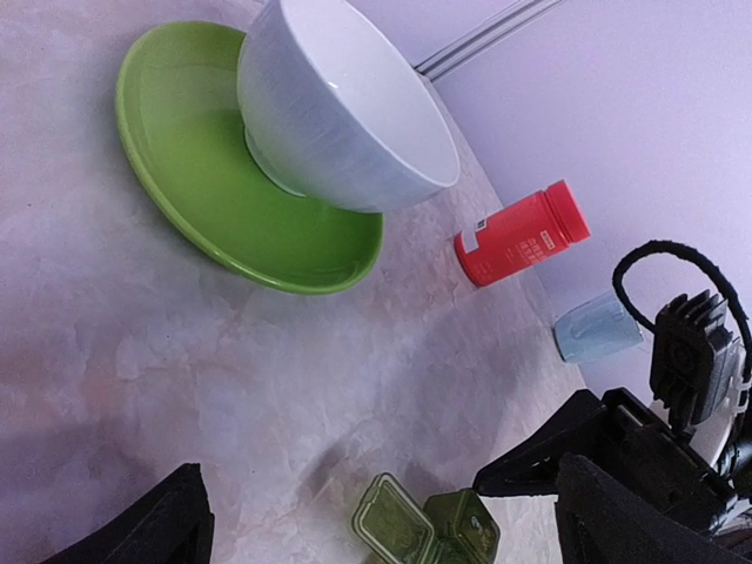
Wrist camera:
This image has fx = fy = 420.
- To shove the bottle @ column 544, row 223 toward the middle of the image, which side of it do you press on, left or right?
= right
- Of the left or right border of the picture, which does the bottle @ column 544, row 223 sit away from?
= left
